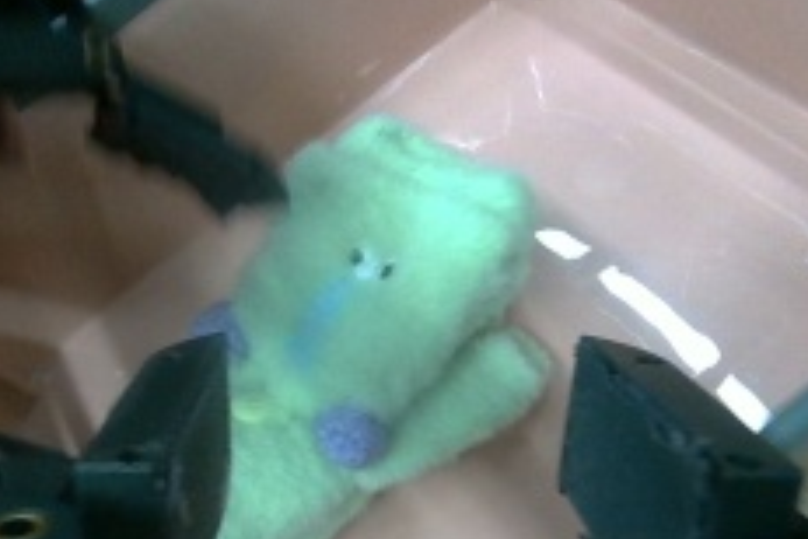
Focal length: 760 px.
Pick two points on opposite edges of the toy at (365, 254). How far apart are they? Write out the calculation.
Physical size: about 9.4 cm
Opposite edges: (356, 128), (383, 488)
Size in pixels = sqrt((383 - 356)^2 + (488 - 128)^2) = 361 px
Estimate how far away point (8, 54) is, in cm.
13.2
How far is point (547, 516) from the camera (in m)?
0.191
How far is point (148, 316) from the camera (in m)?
0.263
